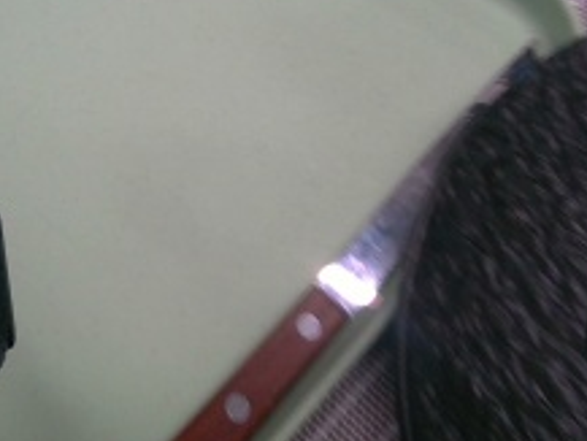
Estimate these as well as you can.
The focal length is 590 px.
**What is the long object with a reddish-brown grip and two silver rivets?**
A knife

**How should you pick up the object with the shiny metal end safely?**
Grip it firmly by its handle and keep the metal edge away from people.

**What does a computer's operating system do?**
It manages the computer's hardware and lets other programs run on it.

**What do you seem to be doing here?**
Possibly reaching for tableware; it's not clear

**Need depth of the spot seen at x=550, y=320 from the camera. Answer in centimeters.**
About 15.0 centimetres.

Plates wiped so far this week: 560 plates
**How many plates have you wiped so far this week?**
560 plates

**How far apart, point to point, are the spot at x=231, y=266 and the spot at x=331, y=385? Answer in centimeters.**
About 4.3 centimetres.

